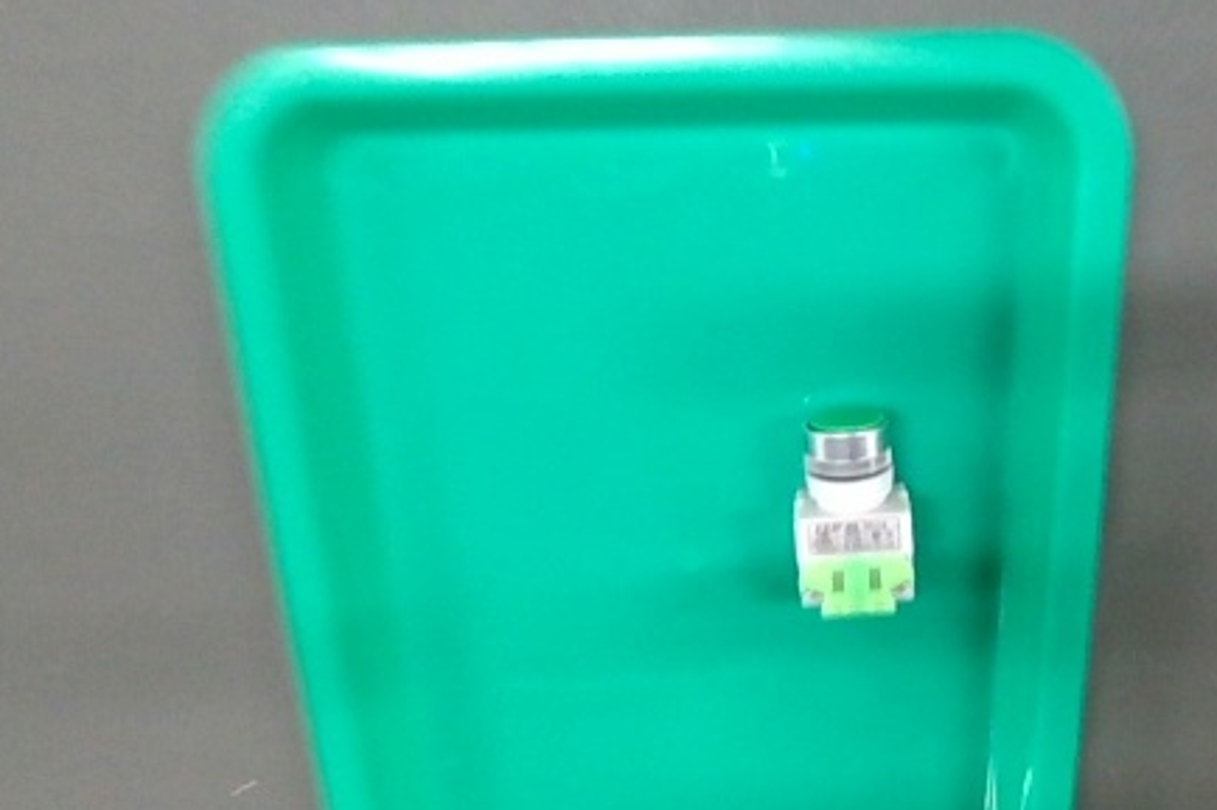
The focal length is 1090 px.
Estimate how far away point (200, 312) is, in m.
0.352
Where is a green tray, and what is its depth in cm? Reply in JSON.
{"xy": [551, 287], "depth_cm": 34.4}
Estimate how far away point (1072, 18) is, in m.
0.312
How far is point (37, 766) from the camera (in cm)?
41.9
